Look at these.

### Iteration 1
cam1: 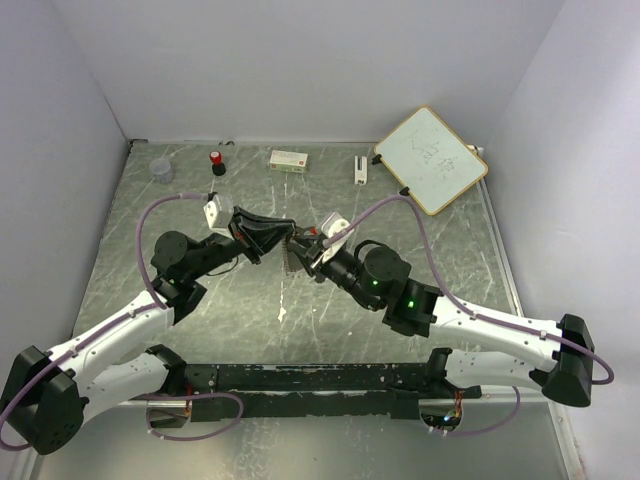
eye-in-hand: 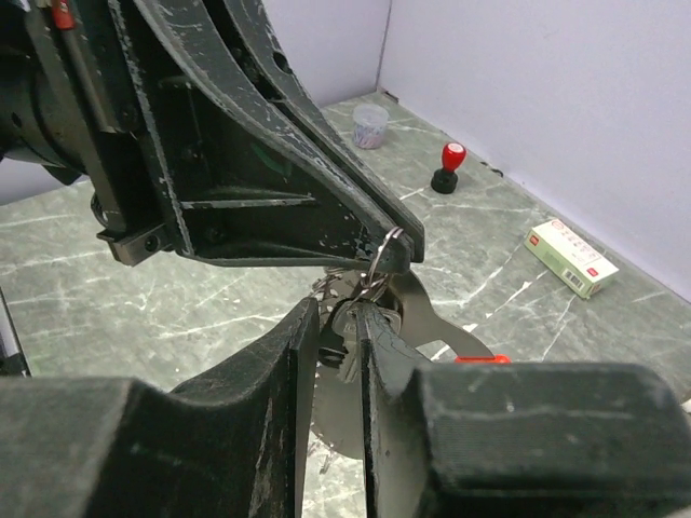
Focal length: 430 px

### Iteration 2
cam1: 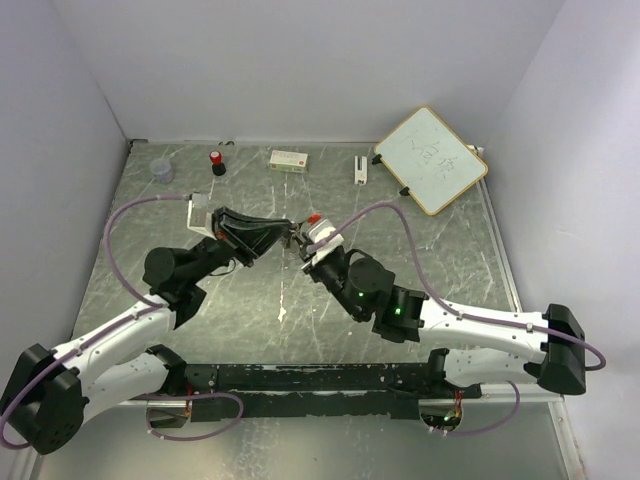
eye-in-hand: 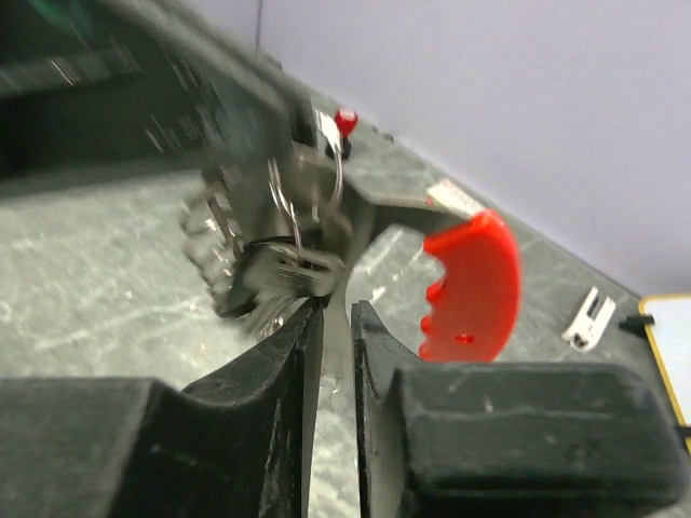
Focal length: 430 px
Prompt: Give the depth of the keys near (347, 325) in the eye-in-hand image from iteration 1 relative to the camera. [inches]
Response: Roughly 6.1 inches

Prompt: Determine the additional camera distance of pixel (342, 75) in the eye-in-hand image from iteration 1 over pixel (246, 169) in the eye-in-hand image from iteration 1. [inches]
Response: Roughly 27.3 inches

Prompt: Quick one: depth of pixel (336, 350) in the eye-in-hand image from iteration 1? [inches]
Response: Roughly 6.3 inches

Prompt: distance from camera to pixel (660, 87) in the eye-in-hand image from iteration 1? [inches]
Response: Roughly 20.7 inches

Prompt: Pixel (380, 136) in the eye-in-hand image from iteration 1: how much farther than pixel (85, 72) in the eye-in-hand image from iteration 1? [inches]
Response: Roughly 24.0 inches

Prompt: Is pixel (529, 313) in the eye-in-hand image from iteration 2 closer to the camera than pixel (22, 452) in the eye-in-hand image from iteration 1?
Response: No

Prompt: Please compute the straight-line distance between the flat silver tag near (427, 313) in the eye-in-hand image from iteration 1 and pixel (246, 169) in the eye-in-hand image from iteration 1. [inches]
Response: Roughly 3.3 inches

